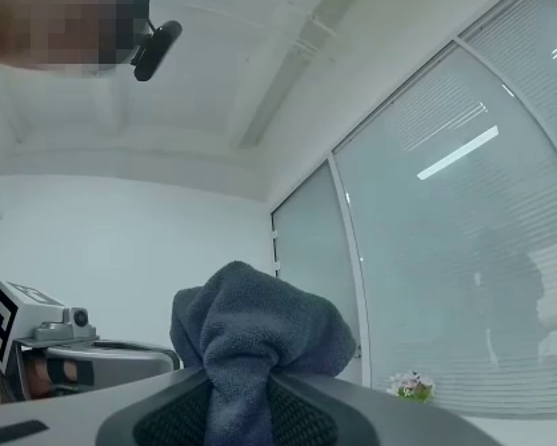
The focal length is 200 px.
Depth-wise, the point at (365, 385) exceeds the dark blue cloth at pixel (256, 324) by 0.77 meters.
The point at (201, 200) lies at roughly 1.93 meters from the camera.
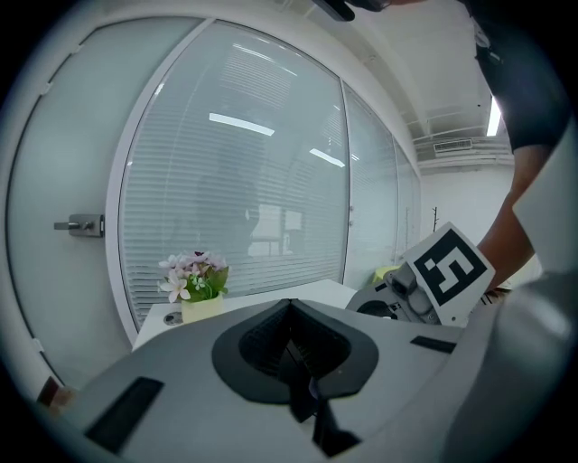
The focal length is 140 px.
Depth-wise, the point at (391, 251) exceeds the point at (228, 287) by 0.81 meters.
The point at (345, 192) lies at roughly 0.79 meters from the camera.
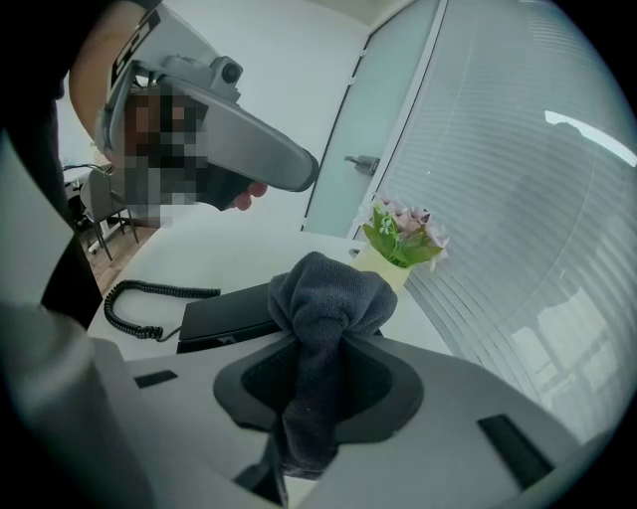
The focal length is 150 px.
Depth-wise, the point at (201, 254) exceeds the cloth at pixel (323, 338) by 0.16 meters.
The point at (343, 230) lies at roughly 0.77 meters from the camera.
